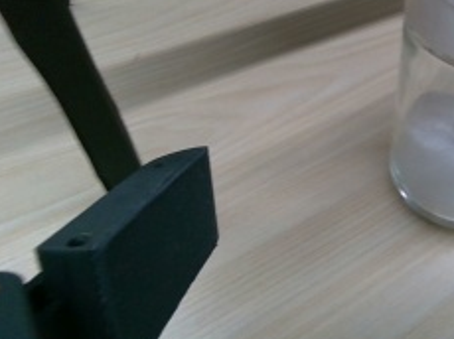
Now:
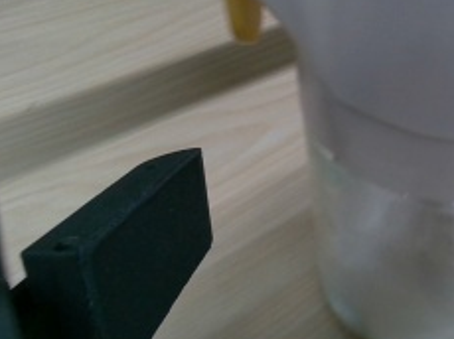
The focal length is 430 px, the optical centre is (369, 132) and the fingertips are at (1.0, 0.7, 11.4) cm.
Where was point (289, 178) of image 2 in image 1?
[355, 114]
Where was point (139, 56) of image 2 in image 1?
[219, 20]
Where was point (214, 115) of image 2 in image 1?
[288, 67]
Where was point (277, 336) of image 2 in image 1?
[357, 222]
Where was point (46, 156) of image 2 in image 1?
[158, 93]
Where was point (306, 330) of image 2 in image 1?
[381, 216]
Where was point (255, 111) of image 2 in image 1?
[323, 64]
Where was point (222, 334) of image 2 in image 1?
[312, 220]
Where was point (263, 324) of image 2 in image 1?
[345, 214]
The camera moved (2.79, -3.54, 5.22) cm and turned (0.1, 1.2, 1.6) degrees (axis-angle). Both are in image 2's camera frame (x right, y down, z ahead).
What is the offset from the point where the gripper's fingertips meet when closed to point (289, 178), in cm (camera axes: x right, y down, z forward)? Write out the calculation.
Same point in image 1: (355, 114)
Lens distortion: small
Without the rotation = (355, 114) rotated by (-0.1, -1.2, -1.6) degrees = (345, 115)
Disparity in y = 115 - 178 = -63 px
Pixels from centre = 115 - 132 = -17 px
Depth = (focal length * move down - pixels from centre * move ahead) / disparity = (430 * (-3.54) - (-17) * 5.22) / (-63) = (-1522.2 - (-88.74)) / (-63) = -1433.46 / (-63) = 22.8 cm
Right of the camera = (x - centre x) * depth / focal length = (289 - 369) * 22.8 / 430 = -4.2 cm
Down from the camera = (y - centre y) * depth / focal length = (178 - 132) * 22.8 / 430 = 2.4 cm
Offset = (right, down, depth) - fingertips = (-4.2, 2.4, 22.8) - (1.0, 0.7, 11.4) = (-5.2, 1.7, 11.4) cm
Between the fingers? no
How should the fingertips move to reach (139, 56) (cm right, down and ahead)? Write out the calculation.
Same point in image 1: (219, 20)
Lens distortion: small
Without the rotation = (219, 20) rotated by (-0.1, -1.2, -1.6) degrees = (206, 24)
Disparity in x = 206 - 139 = 67 px
Pixels from centre = 206 - 369 = -163 px
Depth = (focal length * move right - pixels from centre * move ahead) / disparity = (430 * 2.79 - (-163) * 5.22) / 67 = (1199.7 - (-850.86)) / 67 = 2050.56 / 67 = 30.6 cm
Right of the camera ~ -16.5 cm
Down from the camera ~ -5.5 cm
Offset = (right, down, depth) - fingertips = (-16.5, -5.5, 30.6) - (1.0, 0.7, 11.4) = (-17.5, -6.2, 19.2) cm
Between the fingers? no
